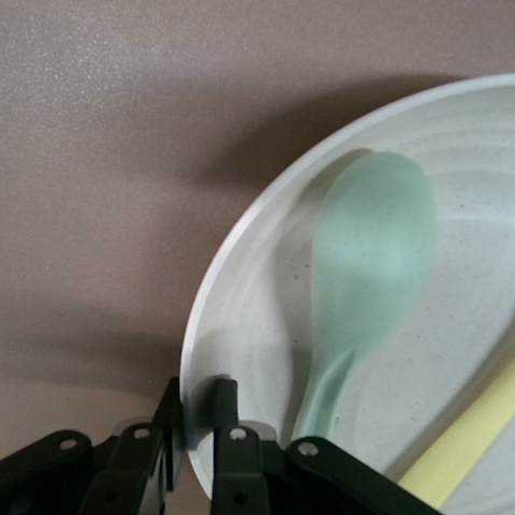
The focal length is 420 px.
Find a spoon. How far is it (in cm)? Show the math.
Location: (368, 258)
Edge pixels: (310, 291), (412, 304)
Apparent size = √((412 − 310)² + (304 − 291)²) = 103 px
Physical size ≈ 3.5 cm
Depth = focal length × physical size / apparent size = 420 × 3.5 / 103 = 14.3 cm
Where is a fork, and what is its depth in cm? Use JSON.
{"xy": [509, 392], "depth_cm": 15.8}
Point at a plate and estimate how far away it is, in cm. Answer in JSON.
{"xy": [481, 161], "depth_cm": 13.4}
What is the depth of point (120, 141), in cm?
13.9
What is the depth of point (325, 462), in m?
0.105
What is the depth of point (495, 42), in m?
0.128
